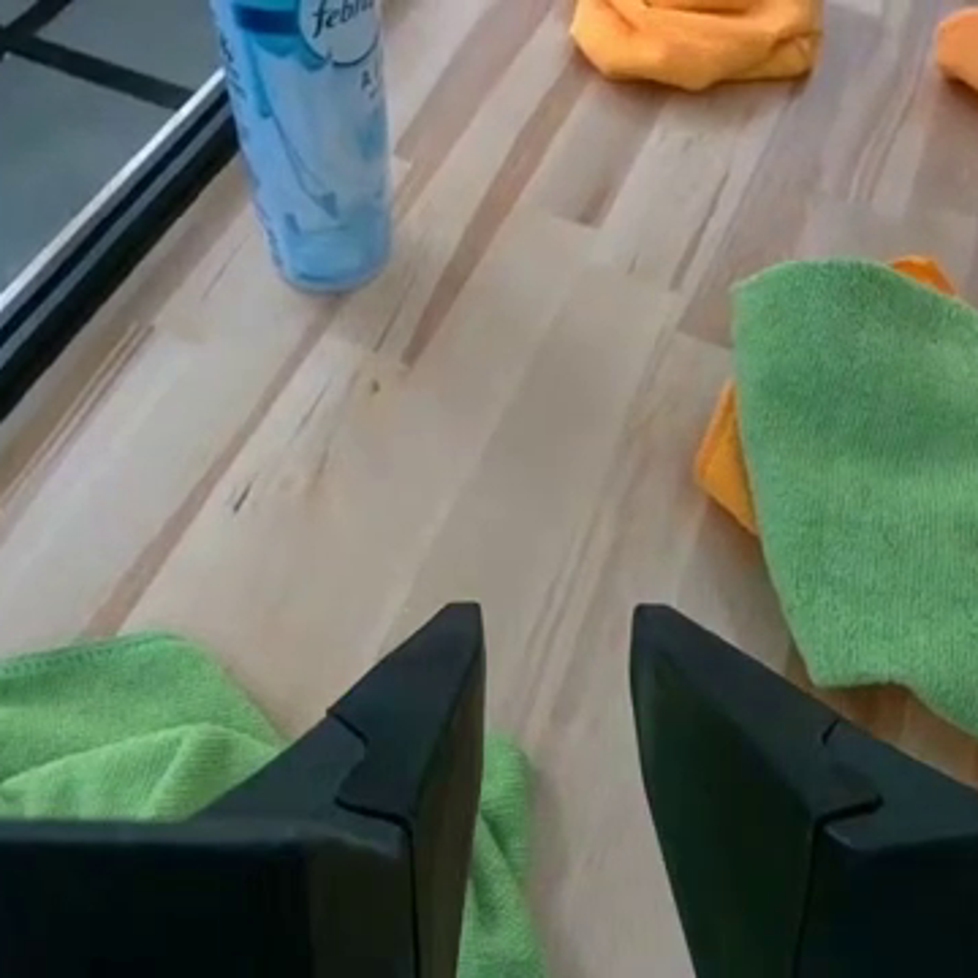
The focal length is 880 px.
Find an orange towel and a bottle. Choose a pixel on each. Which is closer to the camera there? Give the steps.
Orange towel: pixel (718, 465), depth ~ 33.6 cm
Bottle: pixel (302, 44), depth ~ 29.2 cm
Compare the depths: 29.2 < 33.6
Answer: bottle
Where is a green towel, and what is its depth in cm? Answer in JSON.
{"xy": [965, 471], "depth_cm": 29.9}
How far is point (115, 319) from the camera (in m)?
0.386
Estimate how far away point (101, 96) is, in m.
1.771
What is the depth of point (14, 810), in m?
0.268
